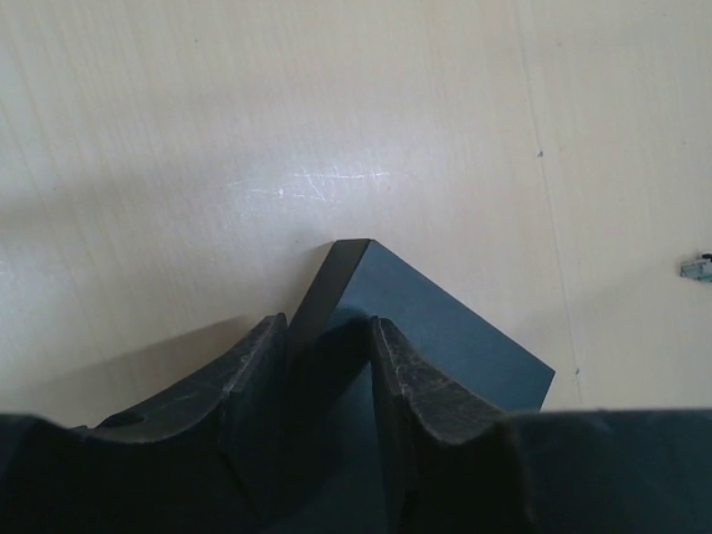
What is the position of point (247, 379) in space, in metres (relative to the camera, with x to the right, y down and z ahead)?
(-0.021, 0.022, 0.093)

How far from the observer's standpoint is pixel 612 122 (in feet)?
0.776

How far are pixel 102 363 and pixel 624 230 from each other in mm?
237

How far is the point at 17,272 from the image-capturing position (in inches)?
4.83

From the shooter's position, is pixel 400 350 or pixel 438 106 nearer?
pixel 400 350

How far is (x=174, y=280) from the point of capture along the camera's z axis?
0.142 meters

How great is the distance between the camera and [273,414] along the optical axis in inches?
4.63

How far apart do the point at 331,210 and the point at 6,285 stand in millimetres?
96

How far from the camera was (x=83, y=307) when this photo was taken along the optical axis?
0.427 ft

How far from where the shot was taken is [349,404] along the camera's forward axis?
0.483ft

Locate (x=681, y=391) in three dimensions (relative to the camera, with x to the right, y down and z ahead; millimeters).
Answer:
(182, 70, 271)

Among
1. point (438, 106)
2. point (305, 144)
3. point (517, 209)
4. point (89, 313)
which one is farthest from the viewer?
point (517, 209)

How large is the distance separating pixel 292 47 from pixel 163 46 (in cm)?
4.0

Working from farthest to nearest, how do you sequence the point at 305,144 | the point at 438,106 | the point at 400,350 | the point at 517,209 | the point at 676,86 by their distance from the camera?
the point at 676,86 > the point at 517,209 > the point at 438,106 > the point at 305,144 > the point at 400,350

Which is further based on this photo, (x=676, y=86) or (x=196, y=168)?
(x=676, y=86)

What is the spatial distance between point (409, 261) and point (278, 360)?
0.239 feet

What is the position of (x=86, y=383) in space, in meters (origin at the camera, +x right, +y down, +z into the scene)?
(-0.074, 0.032, 0.131)

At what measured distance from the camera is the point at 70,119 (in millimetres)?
128

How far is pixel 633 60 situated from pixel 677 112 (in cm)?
4.5

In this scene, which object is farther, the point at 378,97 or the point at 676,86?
the point at 676,86

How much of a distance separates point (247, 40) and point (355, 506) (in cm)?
14.9

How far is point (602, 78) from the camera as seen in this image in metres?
0.232

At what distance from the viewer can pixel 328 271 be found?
0.524 feet
